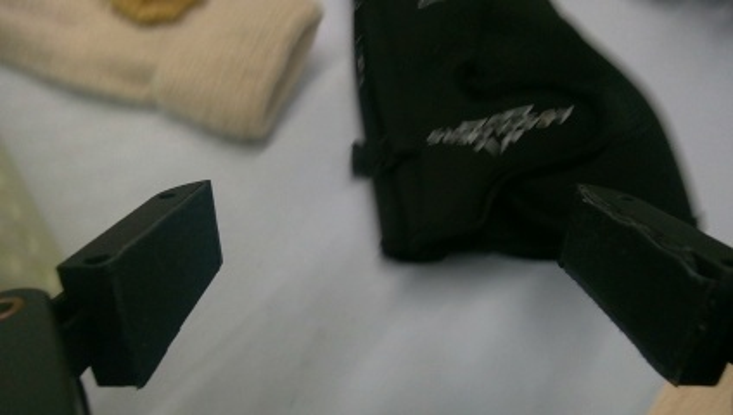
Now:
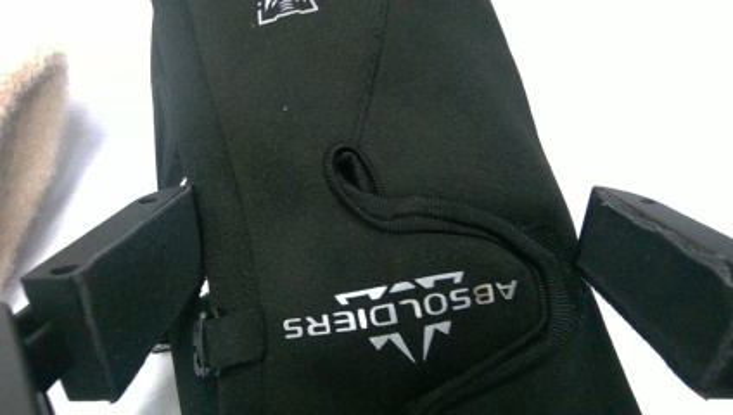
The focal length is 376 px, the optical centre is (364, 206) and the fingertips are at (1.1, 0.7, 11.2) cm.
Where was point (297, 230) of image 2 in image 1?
[440, 114]
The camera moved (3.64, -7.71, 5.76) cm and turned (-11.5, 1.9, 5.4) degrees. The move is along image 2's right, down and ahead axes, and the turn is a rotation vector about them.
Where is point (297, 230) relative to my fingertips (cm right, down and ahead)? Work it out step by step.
Match in image 1: (440, 114)
Lens distortion: small
Without the rotation = (440, 114) rotated by (11.5, -1.9, -5.4) degrees = (419, 23)
Disparity in y = 23 - 230 = -207 px
Pixels from centre = 23 - 206 = -183 px
Depth = (focal length * move down - pixels from centre * move ahead) / disparity = (376 * (-7.71) - (-183) * 5.76) / (-207) = (-2898.96 - (-1054.08)) / (-207) = -1844.88 / (-207) = 8.9 cm
Right of the camera = (x - centre x) * depth / focal length = (297 - 364) * 8.9 / 376 = -1.6 cm
Down from the camera = (y - centre y) * depth / focal length = (230 - 206) * 8.9 / 376 = 0.6 cm
Offset = (right, down, depth) - fingertips = (-1.6, 0.6, 8.9) - (1.1, 0.7, 11.2) = (-2.7, -0.1, -2.3) cm
Between the fingers? maybe
